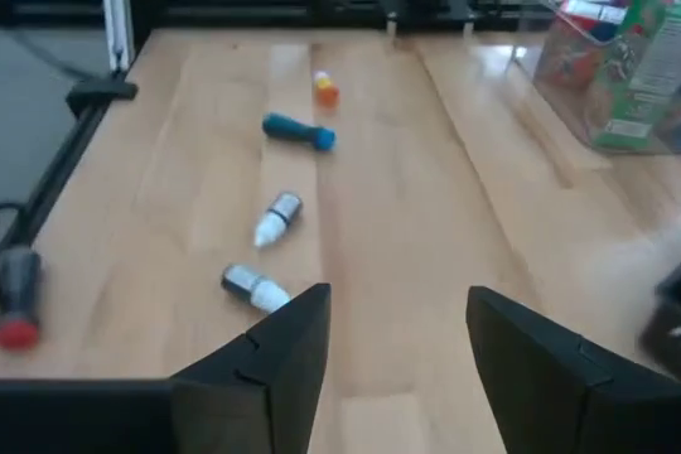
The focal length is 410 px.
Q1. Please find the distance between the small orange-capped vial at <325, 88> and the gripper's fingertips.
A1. 0.345 m

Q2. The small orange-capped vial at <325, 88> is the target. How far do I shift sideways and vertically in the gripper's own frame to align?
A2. 0.054 m left / 0.044 m up

